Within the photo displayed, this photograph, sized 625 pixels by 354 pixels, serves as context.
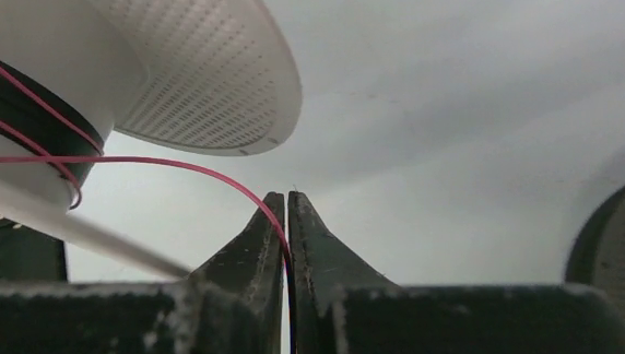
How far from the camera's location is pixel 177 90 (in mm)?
157

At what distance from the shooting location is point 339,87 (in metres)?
0.38

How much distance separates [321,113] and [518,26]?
0.17 meters

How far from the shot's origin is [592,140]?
0.33 m

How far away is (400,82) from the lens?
1.226 feet

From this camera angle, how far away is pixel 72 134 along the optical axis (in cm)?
13.1

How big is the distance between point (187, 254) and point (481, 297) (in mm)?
363

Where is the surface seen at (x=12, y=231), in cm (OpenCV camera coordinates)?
(-27.2, 4.9, 41.3)

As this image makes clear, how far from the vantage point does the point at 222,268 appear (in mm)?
85

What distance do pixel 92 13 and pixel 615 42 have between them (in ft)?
1.19

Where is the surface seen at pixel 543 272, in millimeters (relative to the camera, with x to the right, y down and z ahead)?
(151, 62, 319)

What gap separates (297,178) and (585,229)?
0.20 metres

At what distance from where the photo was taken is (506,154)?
1.125 ft

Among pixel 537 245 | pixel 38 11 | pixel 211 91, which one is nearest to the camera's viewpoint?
pixel 38 11

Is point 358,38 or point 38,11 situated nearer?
point 38,11

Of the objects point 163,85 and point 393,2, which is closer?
point 163,85

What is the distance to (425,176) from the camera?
0.35 meters
